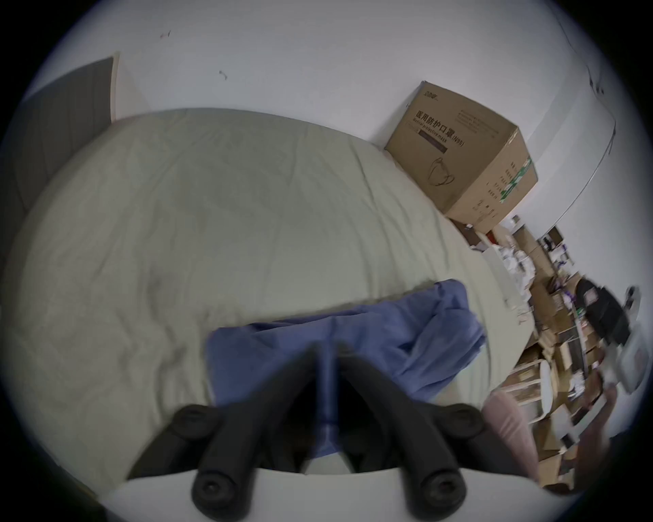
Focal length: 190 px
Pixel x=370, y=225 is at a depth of 40 cm.
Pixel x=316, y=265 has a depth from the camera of 29 cm.
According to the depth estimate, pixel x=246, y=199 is 32 cm from the camera.
